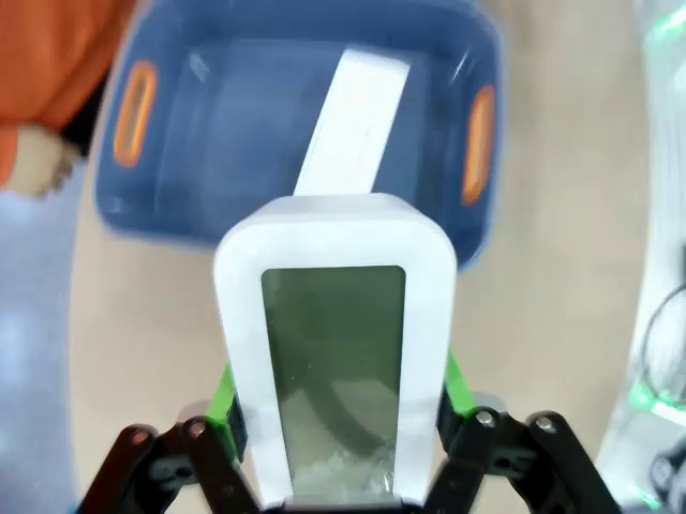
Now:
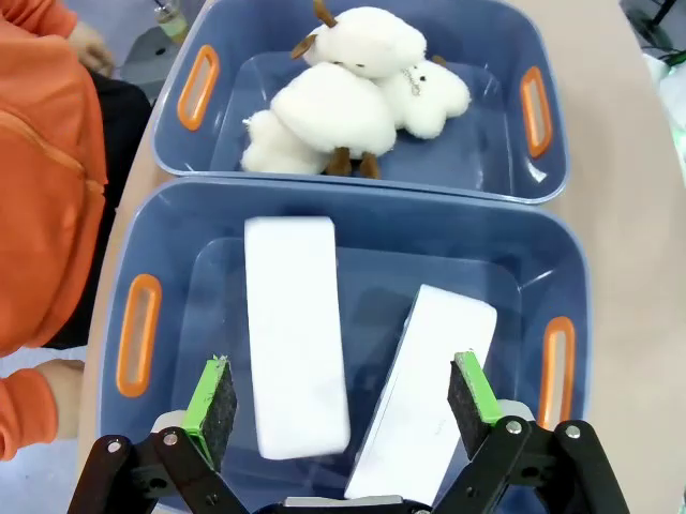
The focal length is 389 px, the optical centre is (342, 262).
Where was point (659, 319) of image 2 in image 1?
[601, 148]
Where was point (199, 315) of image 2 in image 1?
[184, 111]
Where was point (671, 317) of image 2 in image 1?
[614, 150]
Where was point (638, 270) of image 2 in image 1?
[579, 101]
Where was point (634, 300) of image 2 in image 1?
[573, 124]
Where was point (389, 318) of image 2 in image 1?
hidden
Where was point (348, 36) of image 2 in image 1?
out of view
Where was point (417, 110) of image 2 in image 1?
out of view
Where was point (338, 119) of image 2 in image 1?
out of view
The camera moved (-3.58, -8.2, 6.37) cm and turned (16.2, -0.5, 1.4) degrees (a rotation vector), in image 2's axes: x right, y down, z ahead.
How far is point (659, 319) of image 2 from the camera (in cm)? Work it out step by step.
Same point in image 1: (601, 148)
Lens distortion: too large to triangulate
Estimated depth ≈ 27.8 cm
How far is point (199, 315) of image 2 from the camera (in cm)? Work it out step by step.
Same point in image 1: (184, 111)
Lens distortion: too large to triangulate
Estimated depth ≈ 28.6 cm
